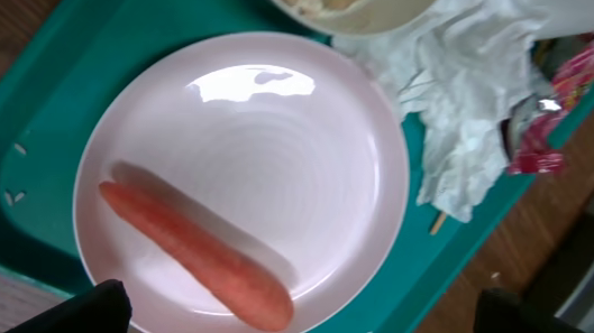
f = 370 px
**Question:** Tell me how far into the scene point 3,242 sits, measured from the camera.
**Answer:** Roughly 6.9 in

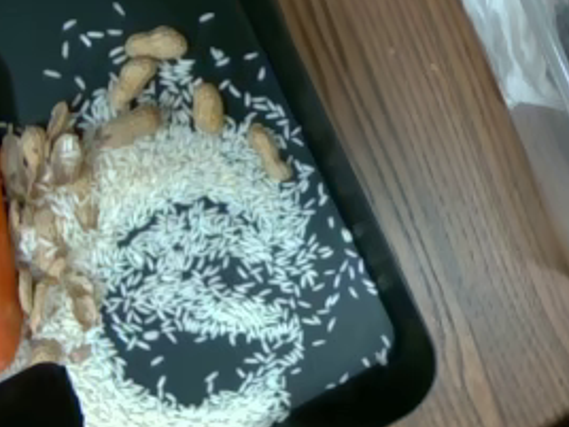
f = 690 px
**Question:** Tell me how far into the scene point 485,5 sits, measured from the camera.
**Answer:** Roughly 12.1 in

